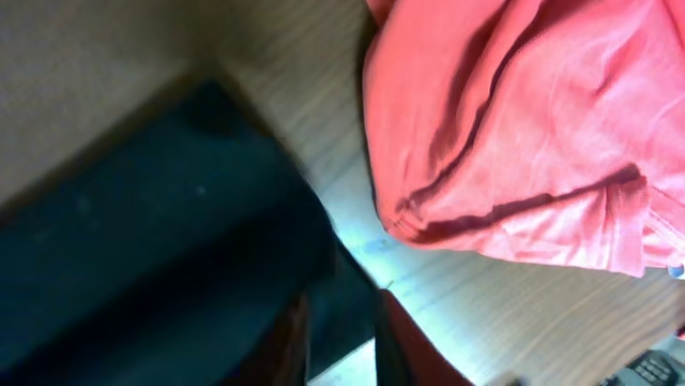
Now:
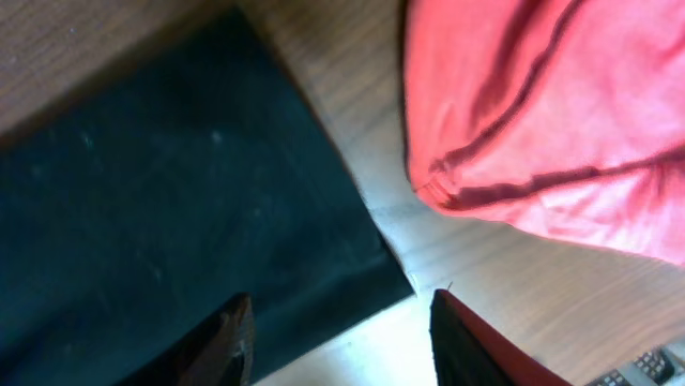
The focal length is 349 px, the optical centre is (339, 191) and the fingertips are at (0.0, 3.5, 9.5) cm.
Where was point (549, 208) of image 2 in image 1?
[512, 234]
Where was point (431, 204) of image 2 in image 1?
[402, 239]
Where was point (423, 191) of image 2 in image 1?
[393, 228]
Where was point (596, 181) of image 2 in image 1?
[552, 207]
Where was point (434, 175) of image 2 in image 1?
[401, 213]
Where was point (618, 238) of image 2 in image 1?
[579, 257]
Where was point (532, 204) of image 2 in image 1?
[495, 232]
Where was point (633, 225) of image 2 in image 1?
[591, 244]
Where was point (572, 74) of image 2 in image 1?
[514, 116]
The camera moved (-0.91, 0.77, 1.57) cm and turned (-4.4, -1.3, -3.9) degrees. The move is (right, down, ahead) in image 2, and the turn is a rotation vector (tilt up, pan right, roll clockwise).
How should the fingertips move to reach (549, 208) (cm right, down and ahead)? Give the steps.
Match in image 1: (512, 234)
Lens distortion: small
Corrected for the turn = (512, 234) rotated by (4.4, 1.3, 3.9) degrees = (518, 219)
Disparity in x = 518 - 549 = -31 px
Pixels from centre = 518 - 339 = 179 px
Depth = (focal length * move right - pixels from centre * move ahead) / disparity = (349 * (-0.91) - 179 * 1.57) / (-31) = (-317.59 - 281.03) / (-31) = -598.62 / (-31) = 19.3 cm
Right of the camera ≈ 11.8 cm
Down from the camera ≈ 1.0 cm
From the fingertips = (right, down, depth) - fingertips = (11.8, 1.0, 19.3) - (0.0, 3.5, 9.5) = (11.8, -2.5, 9.8) cm
If I closed now, would that point be between the fingertips? no
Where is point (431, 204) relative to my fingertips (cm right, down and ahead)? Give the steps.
Match in image 1: (402, 239)
Lens distortion: small
Corrected for the turn = (402, 239) rotated by (4.4, 1.3, 3.9) degrees = (407, 217)
Disparity in x = 407 - 431 = -24 px
Pixels from centre = 407 - 339 = 68 px
Depth = (focal length * move right - pixels from centre * move ahead) / disparity = (349 * (-0.91) - 68 * 1.57) / (-24) = (-317.59 - 106.76) / (-24) = -424.35 / (-24) = 17.7 cm
Right of the camera = (x - centre x) * depth / focal length = (431 - 339) * 17.7 / 349 = 4.7 cm
Down from the camera = (y - centre y) * depth / focal length = (204 - 191) * 17.7 / 349 = 0.7 cm
From the fingertips = (right, down, depth) - fingertips = (4.7, 0.7, 17.7) - (0.0, 3.5, 9.5) = (4.7, -2.8, 8.2) cm
If I closed now, would that point be between the fingertips? no
